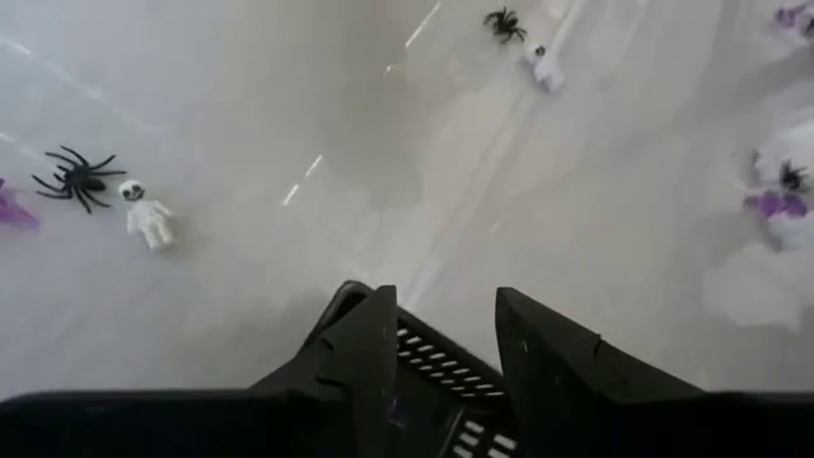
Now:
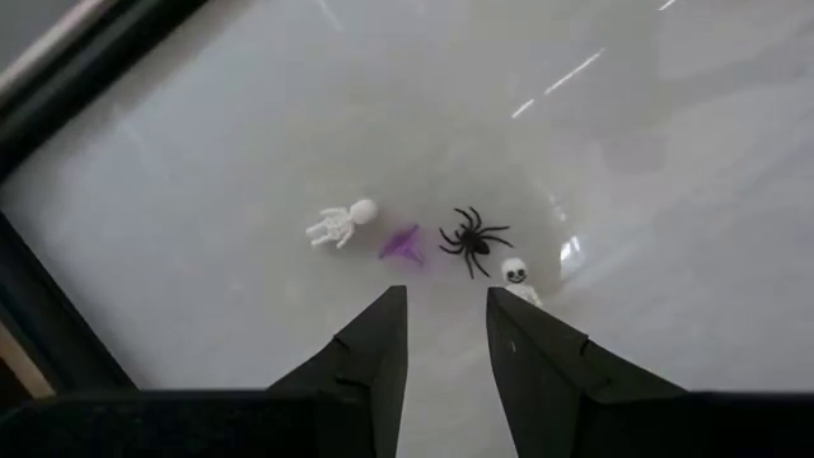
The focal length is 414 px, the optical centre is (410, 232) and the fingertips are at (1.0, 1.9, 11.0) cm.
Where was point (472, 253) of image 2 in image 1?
[84, 192]
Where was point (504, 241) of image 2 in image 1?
[117, 171]
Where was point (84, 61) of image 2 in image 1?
out of view
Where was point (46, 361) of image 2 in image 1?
out of view
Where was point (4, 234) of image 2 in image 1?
out of view
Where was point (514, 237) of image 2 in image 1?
[124, 164]
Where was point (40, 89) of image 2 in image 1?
out of view
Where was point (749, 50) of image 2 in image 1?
out of view
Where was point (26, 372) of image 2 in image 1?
out of view
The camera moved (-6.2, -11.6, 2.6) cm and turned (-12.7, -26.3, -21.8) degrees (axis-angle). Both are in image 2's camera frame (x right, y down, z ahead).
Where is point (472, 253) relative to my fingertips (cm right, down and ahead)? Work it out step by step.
Match in image 1: (84, 192)
Lens distortion: small
Corrected for the turn = (84, 192) rotated by (12.7, 26.3, 21.8) degrees = (355, 42)
Shift in y = 42 - 253 = -211 px
Pixels from centre = 42 - 232 = -190 px
Depth = (focal length * move down - pixels from centre * move ahead) / shift = (414 * (-11.6) - (-190) * 2.6) / (-211) = (-4802.4 - (-494)) / (-211) = -4308.4 / (-211) = 20.4 cm
Right of the camera = (x - centre x) * depth / focal length = (472 - 410) * 20.4 / 414 = 3.1 cm
Down from the camera = (y - centre y) * depth / focal length = (253 - 232) * 20.4 / 414 = 1.0 cm
Offset = (right, down, depth) - fingertips = (3.1, 1.0, 20.4) - (1.0, 1.9, 11.0) = (2.1, -0.9, 9.4) cm
Would the fingertips close on that exact spot? no
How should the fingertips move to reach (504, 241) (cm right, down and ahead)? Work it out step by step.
Match in image 1: (117, 171)
Lens distortion: small
Corrected for the turn = (117, 171) rotated by (12.7, 26.3, 21.8) degrees = (383, 29)
Shift in y = 29 - 241 = -212 px
Pixels from centre = 29 - 232 = -203 px
Depth = (focal length * move down - pixels from centre * move ahead) / shift = (414 * (-11.6) - (-203) * 2.6) / (-212) = (-4802.4 - (-527.8)) / (-212) = -4274.6 / (-212) = 20.2 cm
Right of the camera = (x - centre x) * depth / focal length = (504 - 410) * 20.2 / 414 = 4.6 cm
Down from the camera = (y - centre y) * depth / focal length = (241 - 232) * 20.2 / 414 = 0.4 cm
Offset = (right, down, depth) - fingertips = (4.6, 0.4, 20.2) - (1.0, 1.9, 11.0) = (3.6, -1.5, 9.2) cm
Would the fingertips close on that exact spot? no
